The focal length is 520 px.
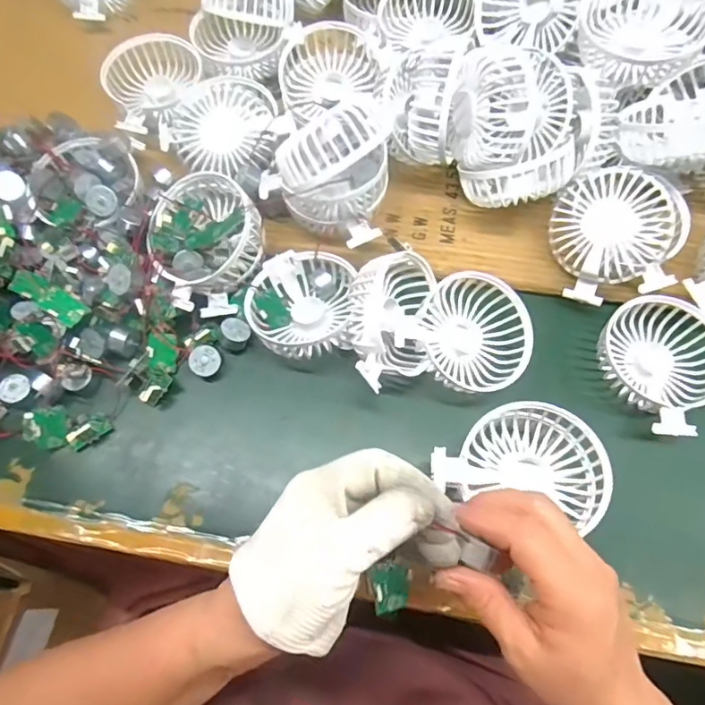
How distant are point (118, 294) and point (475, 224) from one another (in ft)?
0.96

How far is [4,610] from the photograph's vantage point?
0.43 metres

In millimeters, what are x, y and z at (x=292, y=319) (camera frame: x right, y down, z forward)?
(-47, -26, 405)

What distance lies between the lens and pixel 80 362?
15.38 inches

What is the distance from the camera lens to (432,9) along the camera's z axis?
485mm

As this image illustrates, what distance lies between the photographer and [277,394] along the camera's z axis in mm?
400

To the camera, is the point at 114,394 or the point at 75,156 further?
the point at 75,156

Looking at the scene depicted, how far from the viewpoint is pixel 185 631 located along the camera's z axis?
0.24 m

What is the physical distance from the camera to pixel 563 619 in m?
0.22

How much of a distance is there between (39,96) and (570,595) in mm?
608

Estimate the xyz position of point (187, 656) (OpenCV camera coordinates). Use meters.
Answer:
(-0.077, 0.142, 0.243)

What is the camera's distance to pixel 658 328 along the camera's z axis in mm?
412

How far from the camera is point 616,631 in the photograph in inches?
9.00

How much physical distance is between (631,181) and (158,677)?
42.8 cm

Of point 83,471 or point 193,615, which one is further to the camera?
point 83,471

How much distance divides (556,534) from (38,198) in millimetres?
446

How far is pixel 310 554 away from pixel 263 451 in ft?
0.54

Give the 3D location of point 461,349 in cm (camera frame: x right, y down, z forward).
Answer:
(8.4, -0.2, 40.0)

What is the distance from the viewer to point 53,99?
1.669ft

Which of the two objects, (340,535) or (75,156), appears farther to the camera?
(75,156)

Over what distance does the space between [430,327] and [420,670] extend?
26.7 cm

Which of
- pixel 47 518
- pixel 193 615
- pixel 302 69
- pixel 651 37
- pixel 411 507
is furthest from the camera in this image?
pixel 302 69

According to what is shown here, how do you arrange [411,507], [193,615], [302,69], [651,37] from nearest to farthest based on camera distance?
[411,507]
[193,615]
[651,37]
[302,69]
